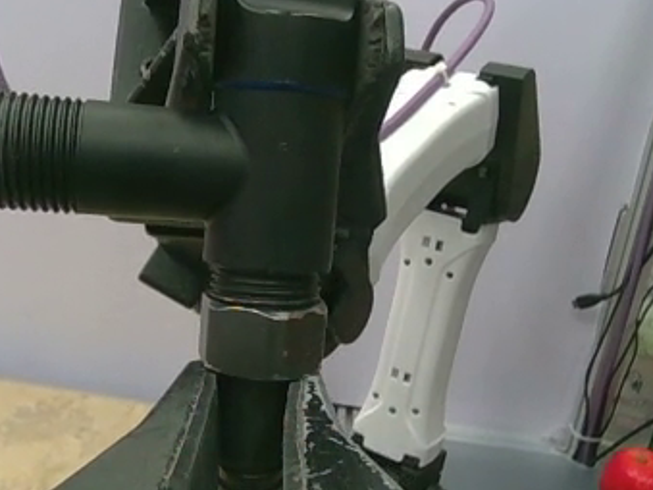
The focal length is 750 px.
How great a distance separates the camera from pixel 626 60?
0.80 meters

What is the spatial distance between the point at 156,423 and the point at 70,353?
2.940 feet

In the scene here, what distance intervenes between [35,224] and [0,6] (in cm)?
25.2

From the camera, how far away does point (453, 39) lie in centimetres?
80.2

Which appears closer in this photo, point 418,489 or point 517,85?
point 517,85

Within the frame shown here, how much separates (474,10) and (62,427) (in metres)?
0.63

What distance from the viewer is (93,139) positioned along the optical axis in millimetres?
121

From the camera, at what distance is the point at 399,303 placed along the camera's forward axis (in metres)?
0.58

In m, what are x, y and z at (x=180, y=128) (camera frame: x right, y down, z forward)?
(-0.025, -0.020, 0.126)

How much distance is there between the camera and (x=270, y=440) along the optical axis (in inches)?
5.15

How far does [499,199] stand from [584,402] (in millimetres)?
463

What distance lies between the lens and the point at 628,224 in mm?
832

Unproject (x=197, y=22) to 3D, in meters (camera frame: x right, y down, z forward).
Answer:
(-0.021, -0.037, 0.124)

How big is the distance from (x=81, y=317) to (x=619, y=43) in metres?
0.69

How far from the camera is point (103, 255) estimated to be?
901 mm

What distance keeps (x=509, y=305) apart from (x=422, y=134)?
19.85 inches

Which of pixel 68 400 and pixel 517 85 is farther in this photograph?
pixel 68 400

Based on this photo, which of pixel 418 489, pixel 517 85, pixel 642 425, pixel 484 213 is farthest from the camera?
pixel 642 425

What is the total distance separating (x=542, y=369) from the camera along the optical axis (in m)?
0.91

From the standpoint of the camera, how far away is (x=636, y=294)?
2.781 ft

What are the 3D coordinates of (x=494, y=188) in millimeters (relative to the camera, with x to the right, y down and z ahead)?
(115, -39, 526)

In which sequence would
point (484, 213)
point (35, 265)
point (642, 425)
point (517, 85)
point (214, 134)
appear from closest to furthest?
point (214, 134) < point (517, 85) < point (484, 213) < point (642, 425) < point (35, 265)

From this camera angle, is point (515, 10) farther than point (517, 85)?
Yes
